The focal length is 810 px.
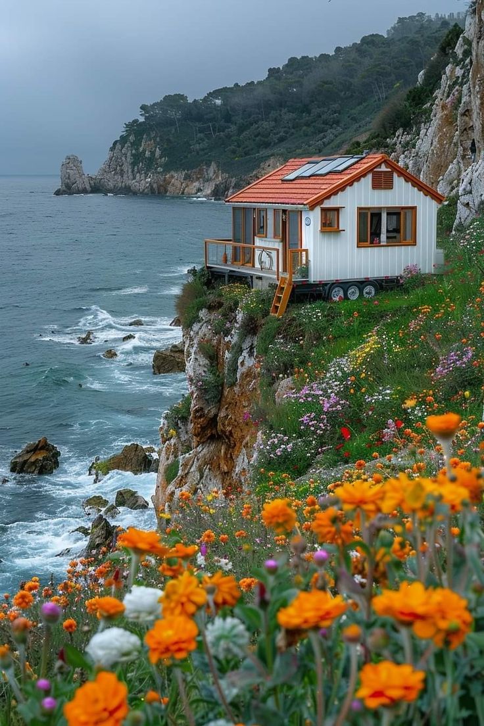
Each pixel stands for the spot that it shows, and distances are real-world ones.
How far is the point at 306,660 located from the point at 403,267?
2087 cm

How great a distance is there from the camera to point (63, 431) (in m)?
34.8

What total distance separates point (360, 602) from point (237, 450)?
16.0 meters

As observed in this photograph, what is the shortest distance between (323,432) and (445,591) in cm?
1223

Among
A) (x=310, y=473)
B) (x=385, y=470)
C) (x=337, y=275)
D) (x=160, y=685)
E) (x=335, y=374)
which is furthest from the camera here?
(x=337, y=275)

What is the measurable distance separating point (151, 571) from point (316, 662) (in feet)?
17.9

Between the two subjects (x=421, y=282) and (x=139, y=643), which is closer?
(x=139, y=643)

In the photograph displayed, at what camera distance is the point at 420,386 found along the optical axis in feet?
43.6

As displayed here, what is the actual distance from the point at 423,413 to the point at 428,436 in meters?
2.38

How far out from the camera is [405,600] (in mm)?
1715

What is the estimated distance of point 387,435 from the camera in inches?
455

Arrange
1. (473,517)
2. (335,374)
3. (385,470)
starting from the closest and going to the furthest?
(473,517) < (385,470) < (335,374)

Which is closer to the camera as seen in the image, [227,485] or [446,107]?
[227,485]

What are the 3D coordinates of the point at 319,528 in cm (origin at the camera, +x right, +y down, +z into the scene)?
(22, 48, 232)

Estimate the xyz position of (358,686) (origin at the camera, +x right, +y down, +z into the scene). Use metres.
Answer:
(0.31, 0.85, 2.13)

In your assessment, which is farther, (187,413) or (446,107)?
(446,107)

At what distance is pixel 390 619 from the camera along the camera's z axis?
80.6 inches

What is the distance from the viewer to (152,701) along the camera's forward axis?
81.0 inches

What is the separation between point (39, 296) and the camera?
65250 mm

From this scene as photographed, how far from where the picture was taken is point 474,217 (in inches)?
1041

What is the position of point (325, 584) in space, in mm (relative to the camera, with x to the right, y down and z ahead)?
(232, 618, 2254)

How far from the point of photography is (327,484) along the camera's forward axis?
10.0m

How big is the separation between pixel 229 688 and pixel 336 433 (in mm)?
11802
